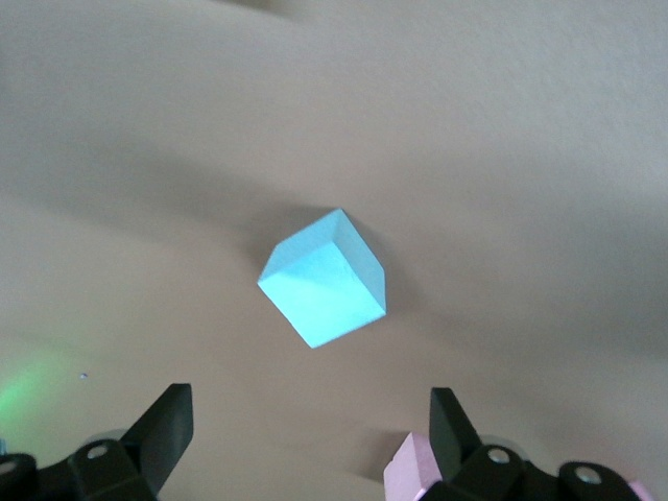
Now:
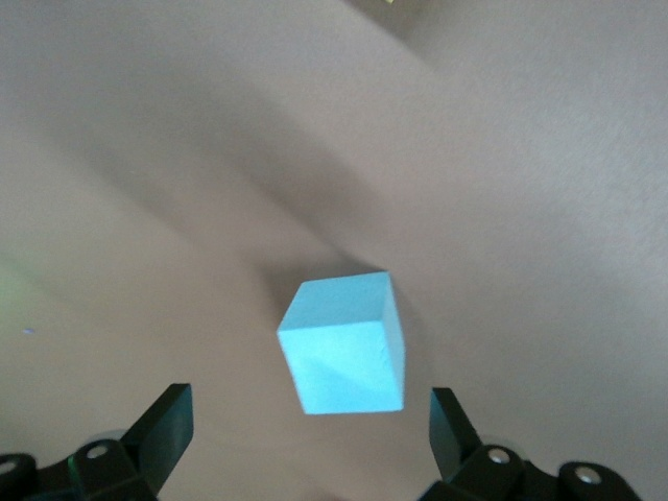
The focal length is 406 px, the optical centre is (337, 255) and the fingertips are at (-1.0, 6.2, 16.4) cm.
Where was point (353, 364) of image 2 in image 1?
[327, 287]
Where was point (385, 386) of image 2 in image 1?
[364, 297]
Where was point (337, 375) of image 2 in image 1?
[320, 302]
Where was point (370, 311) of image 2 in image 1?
[325, 239]
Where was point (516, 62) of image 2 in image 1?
out of view
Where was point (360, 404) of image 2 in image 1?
[352, 320]
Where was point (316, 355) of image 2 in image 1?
[295, 291]
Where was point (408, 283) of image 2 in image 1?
[361, 212]
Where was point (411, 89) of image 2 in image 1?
[290, 45]
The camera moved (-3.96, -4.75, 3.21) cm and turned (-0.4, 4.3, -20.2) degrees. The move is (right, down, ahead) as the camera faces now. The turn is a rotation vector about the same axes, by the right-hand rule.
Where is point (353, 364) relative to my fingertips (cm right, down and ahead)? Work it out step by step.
Match in image 1: (327, 287)
Lens distortion: small
With the camera's turn undone = (327, 287) rotated by (0.4, -4.3, 20.2) degrees = (287, 274)
Parallax in y = 274 - 364 = -90 px
Pixels from centre = 274 - 255 = 19 px
Depth = (focal length × move down - pixels from centre × move ahead) / parallax = (406 × (-4.75) - 19 × 3.21) / (-90) = (-1928.5 - 60.99) / (-90) = -1989.49 / (-90) = 22.1 cm
Right of the camera = (x - centre x) × depth / focal length = (353 - 337) × 22.1 / 406 = 0.9 cm
Down from the camera = (y - centre y) × depth / focal length = (364 - 255) × 22.1 / 406 = 5.9 cm
Offset = (right, down, depth) - fingertips = (0.9, 5.9, 22.1) - (-1.0, 6.2, 16.4) = (1.9, -0.3, 5.7) cm
Between the fingers? no
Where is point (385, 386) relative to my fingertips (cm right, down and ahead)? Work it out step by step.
Match in image 1: (364, 297)
Lens distortion: small
With the camera's turn undone = (364, 297) rotated by (0.4, -4.3, 20.2) degrees = (318, 296)
Parallax in y = 296 - 386 = -90 px
Pixels from centre = 296 - 255 = 41 px
Depth = (focal length × move down - pixels from centre × move ahead) / parallax = (406 × (-4.75) - 41 × 3.21) / (-90) = (-1928.5 - 131.61) / (-90) = -2060.11 / (-90) = 22.9 cm
Right of the camera = (x - centre x) × depth / focal length = (385 - 337) × 22.9 / 406 = 2.7 cm
Down from the camera = (y - centre y) × depth / focal length = (386 - 255) × 22.9 / 406 = 7.4 cm
Offset = (right, down, depth) - fingertips = (2.7, 7.4, 22.9) - (-1.0, 6.2, 16.4) = (3.7, 1.2, 6.5) cm
Between the fingers? no
